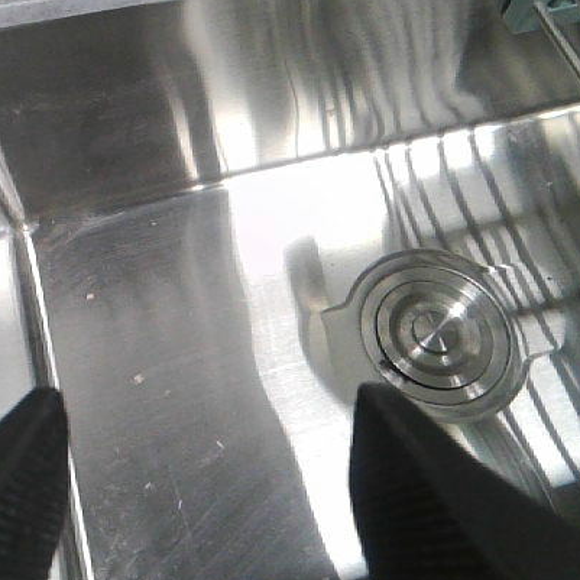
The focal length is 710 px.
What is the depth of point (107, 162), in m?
0.507
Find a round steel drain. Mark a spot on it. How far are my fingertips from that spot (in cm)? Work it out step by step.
Where the fingertips would meet: pixel (213, 435), depth ≈ 12.0 cm
Round steel drain: pixel (438, 331), depth ≈ 52.6 cm
Ahead = object depth − fingertip depth = 52.6 − 12.0 = 40.6 cm
Right of the fingertips ≈ 16.7 cm
Down from the fingertips ≈ 2.5 cm
Total distance = √(ahead² + right² + down²) = √(40.6² + 16.7² + 2.5²) = 44.0 cm
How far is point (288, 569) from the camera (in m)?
0.439
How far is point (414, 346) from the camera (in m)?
0.519
